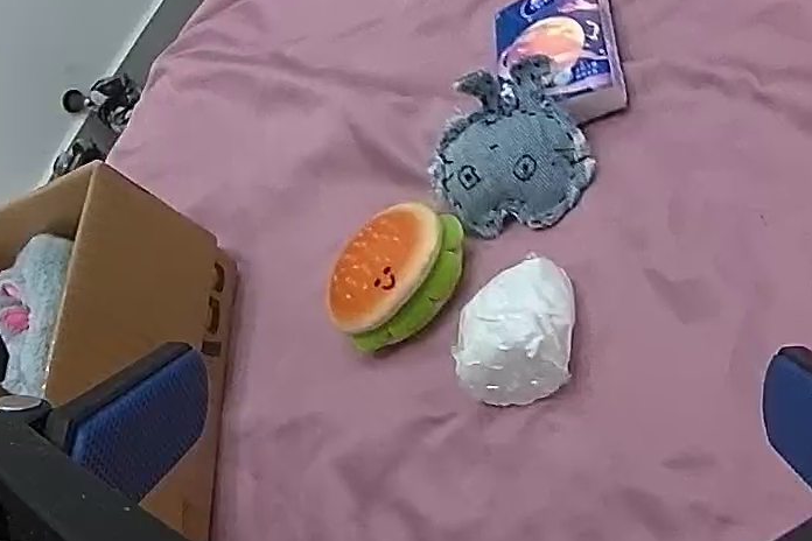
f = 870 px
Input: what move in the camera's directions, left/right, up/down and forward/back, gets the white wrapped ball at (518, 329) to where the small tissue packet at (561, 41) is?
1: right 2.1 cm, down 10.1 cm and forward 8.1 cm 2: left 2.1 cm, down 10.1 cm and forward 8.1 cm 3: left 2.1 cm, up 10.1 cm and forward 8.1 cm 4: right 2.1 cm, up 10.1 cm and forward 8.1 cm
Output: 4
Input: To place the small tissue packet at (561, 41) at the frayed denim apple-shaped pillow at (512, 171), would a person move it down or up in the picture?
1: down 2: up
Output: 1
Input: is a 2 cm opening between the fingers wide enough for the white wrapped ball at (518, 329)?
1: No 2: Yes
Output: 1
